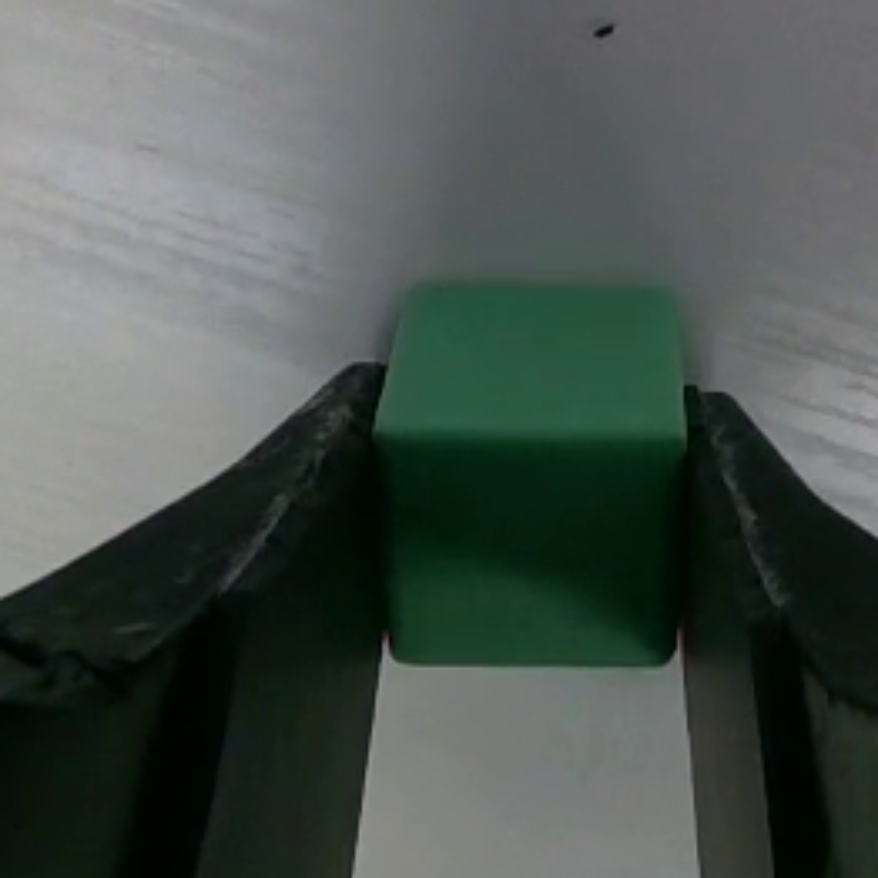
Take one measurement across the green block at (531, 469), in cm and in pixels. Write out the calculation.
Physical span ≈ 4.0 cm
Edges: (531, 286), (531, 665)
Span in the image = 665 - 286 = 379 px
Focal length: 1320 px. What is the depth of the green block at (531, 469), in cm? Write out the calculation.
Depth = focal length × physical span / span in the image = 1320 × 4.0 / 379 = 13.9 cm
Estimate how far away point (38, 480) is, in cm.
16.0
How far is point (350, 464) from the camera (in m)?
0.119
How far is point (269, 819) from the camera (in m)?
0.091
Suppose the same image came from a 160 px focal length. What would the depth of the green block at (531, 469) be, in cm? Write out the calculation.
Depth = focal length × physical span / span in the image = 160 × 4.0 / 379 = 1.7 cm
